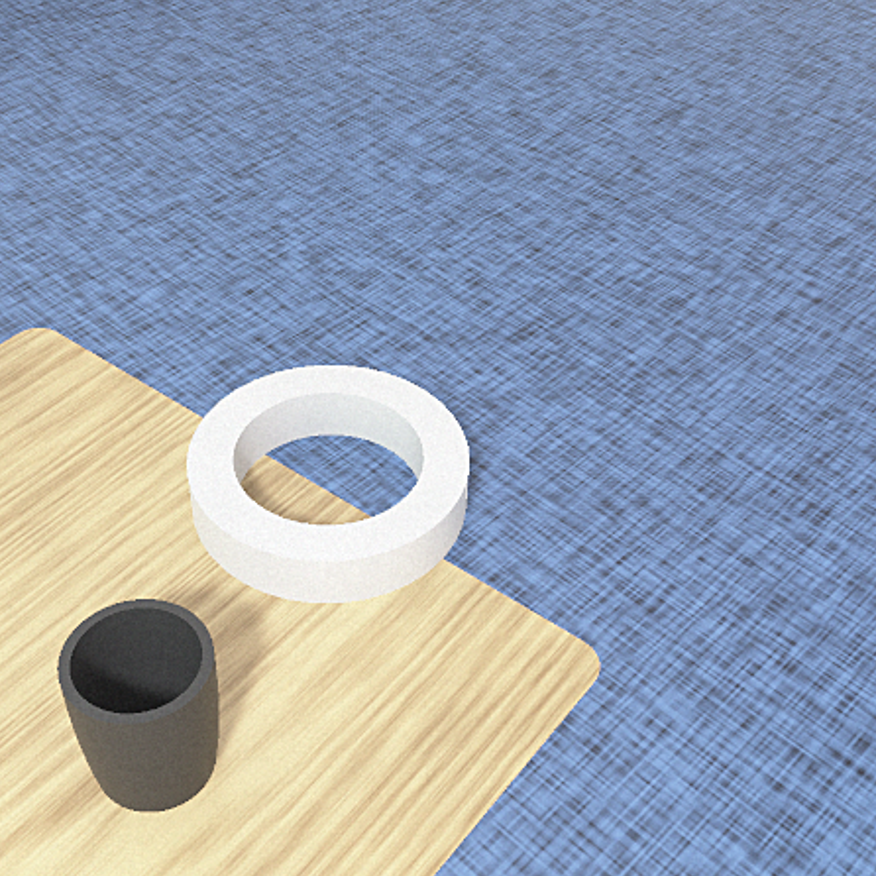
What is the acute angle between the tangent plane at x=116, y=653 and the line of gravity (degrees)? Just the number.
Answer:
2
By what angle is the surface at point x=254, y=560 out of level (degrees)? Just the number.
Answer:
89
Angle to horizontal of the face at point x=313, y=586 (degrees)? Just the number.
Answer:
90
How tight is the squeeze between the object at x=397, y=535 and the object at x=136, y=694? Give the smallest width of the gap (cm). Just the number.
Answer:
5.7
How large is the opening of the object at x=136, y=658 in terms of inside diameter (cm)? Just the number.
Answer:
4.1
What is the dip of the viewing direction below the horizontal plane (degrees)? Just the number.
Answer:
43
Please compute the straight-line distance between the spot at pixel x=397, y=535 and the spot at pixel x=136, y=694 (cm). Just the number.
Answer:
11.2
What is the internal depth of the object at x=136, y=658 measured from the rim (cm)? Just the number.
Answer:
5.4
